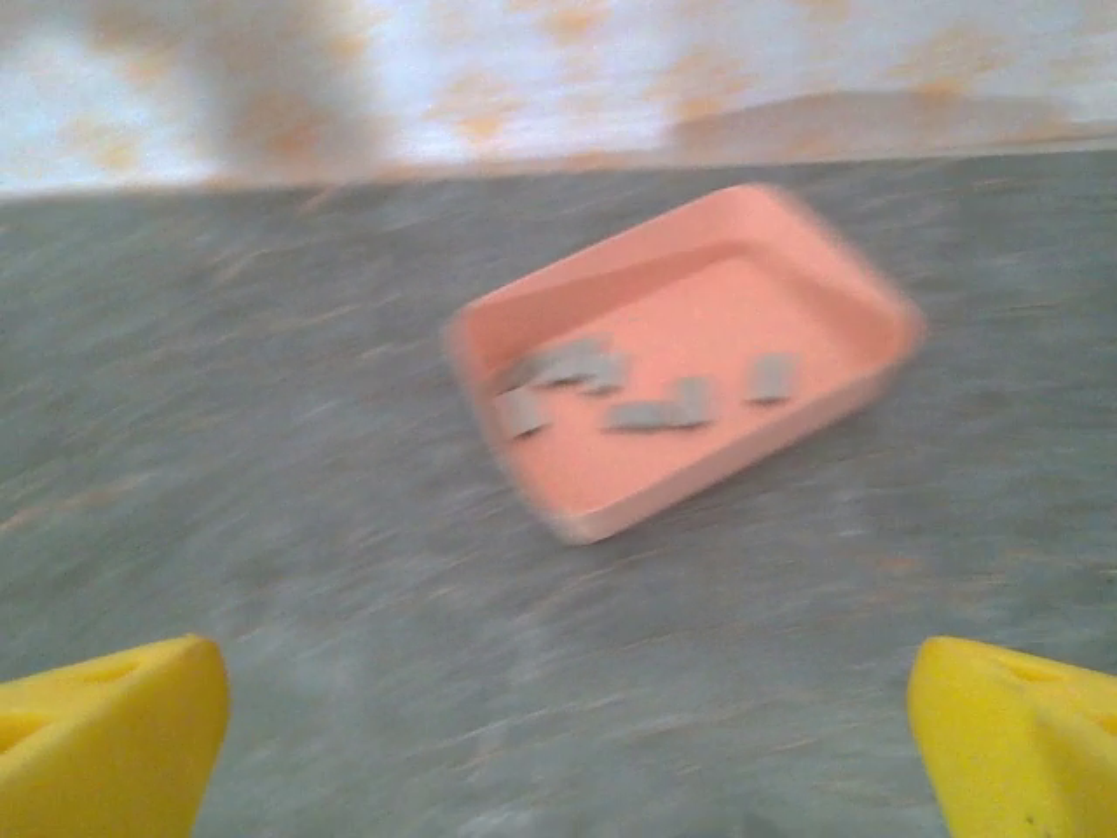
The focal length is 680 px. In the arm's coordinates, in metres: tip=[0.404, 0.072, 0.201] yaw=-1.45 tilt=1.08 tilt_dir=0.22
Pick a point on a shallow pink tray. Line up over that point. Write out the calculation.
Shallow pink tray: at (735, 278)
Where the gripper would land: (654, 806)
Gap right in the image ≈ 0.063 m
Gap up in the image ≈ 0.250 m
Image right, in the arm's axes = (cos(yaw), sin(yaw)) = (cos(-1.45), sin(-1.45)) = (0.121, -0.993)
Image up, in the arm's axes = (-sin(yaw), cos(yaw)) = (0.993, 0.121)
Move = gap right × image right + gap up × image up = 0.063 × (0.121, -0.993) + 0.250 × (0.993, 0.121) = (0.256, -0.032) m
Target = tip + move = (0.404, 0.072) + (0.256, -0.032) = (0.660, 0.040) m
Length of the move = √(0.256² + (-0.032)²) = 0.258 m
Lined up to begin with (within 0.02 m)? 0.258 ≥ 0.02, so no
